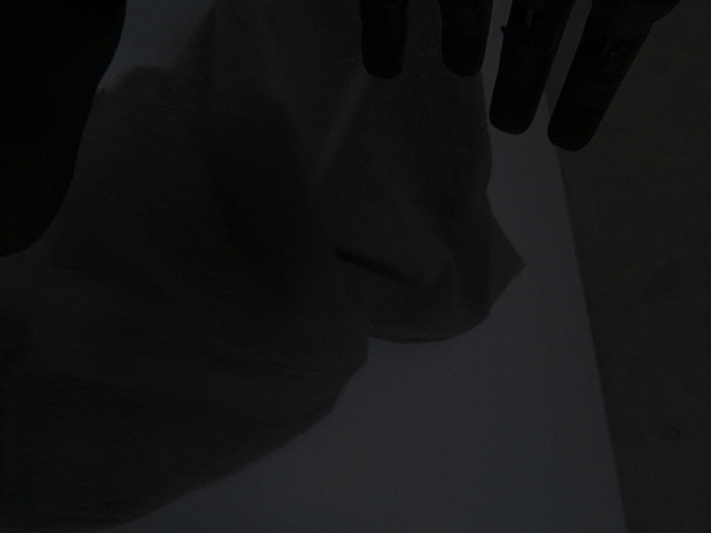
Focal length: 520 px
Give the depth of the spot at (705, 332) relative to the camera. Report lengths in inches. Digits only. 24.0
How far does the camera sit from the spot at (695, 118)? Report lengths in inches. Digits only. 26.6
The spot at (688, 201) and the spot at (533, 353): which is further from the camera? spot at (688, 201)
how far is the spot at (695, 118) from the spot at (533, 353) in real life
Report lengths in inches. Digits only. 16.1
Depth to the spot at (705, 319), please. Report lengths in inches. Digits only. 24.1
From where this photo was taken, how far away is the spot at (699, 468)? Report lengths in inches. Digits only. 22.8
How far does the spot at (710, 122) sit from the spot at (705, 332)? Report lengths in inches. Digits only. 11.0
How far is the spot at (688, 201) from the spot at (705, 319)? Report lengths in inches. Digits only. 6.1
